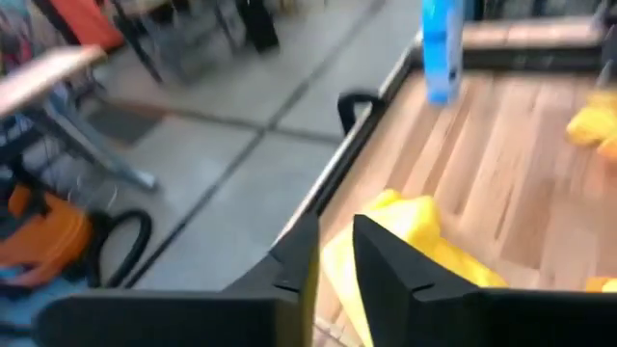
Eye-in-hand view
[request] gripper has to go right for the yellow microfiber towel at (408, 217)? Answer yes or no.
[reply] Yes
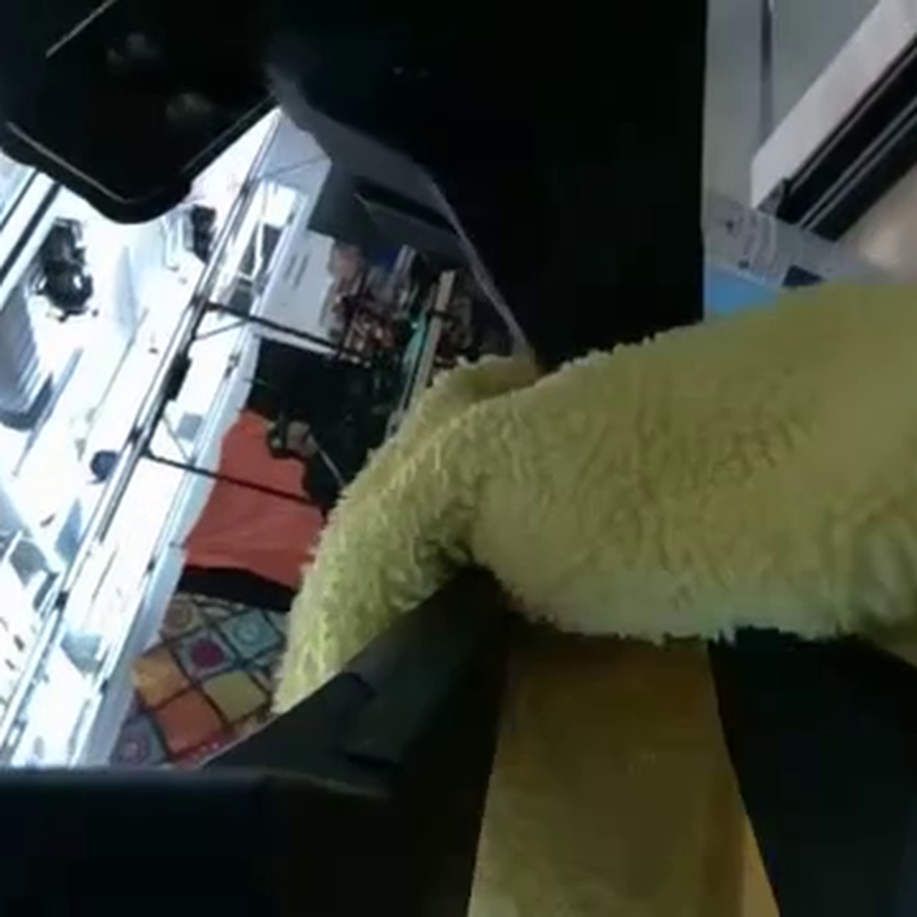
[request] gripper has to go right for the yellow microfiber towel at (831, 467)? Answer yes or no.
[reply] Yes
